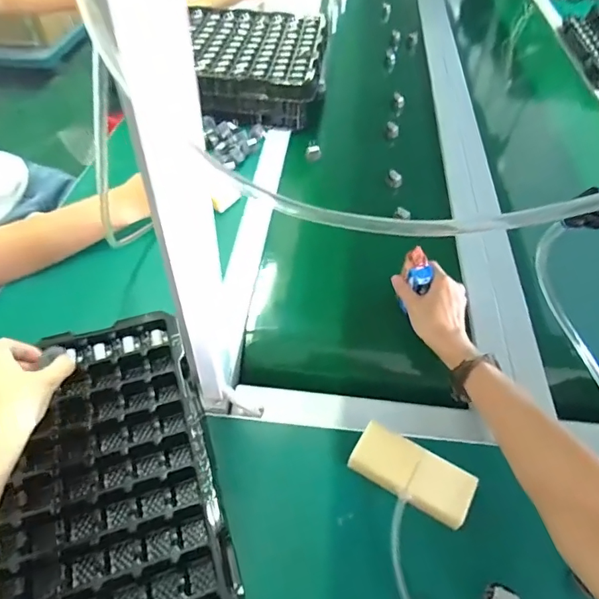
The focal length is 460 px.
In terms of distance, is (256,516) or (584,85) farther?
(584,85)

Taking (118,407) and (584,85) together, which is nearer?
(118,407)

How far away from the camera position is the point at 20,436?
362 mm

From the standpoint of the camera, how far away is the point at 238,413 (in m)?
0.54

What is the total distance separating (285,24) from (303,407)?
2.965 feet

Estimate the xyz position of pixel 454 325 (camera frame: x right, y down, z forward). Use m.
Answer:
(0.179, 0.030, 0.533)

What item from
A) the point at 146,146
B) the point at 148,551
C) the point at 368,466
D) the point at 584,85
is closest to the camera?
the point at 146,146

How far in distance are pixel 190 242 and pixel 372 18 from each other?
4.553 ft

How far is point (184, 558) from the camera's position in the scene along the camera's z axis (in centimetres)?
40.6

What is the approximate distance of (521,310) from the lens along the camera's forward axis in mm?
631

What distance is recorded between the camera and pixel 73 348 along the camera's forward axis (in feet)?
1.81

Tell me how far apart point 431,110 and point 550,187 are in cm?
52.8

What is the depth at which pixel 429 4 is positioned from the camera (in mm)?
1441

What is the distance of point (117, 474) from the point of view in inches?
18.28

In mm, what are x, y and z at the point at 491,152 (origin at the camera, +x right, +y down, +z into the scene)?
(733, -560, 1772)

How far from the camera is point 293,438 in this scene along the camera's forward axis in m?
0.51

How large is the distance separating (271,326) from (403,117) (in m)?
0.63

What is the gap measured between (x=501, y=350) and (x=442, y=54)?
37.32 inches

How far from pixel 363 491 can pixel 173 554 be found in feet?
0.62

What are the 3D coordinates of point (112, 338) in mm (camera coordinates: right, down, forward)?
(-223, 47, 556)

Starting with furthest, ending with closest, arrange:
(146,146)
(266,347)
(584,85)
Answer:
(584,85), (266,347), (146,146)

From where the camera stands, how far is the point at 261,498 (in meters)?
0.46

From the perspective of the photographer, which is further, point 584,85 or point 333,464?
point 584,85
